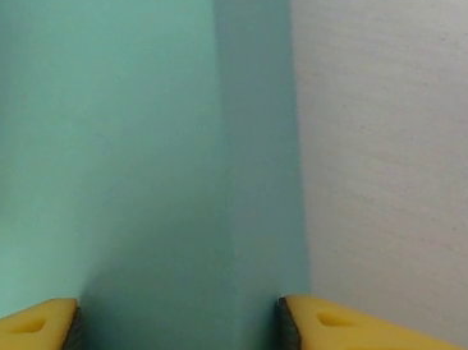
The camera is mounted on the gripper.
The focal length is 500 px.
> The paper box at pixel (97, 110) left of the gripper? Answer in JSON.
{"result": true}
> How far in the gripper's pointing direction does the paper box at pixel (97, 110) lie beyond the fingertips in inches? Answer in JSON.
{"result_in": 0.7}
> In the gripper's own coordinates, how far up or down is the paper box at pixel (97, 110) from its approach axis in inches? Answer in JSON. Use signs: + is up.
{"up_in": 1.4}
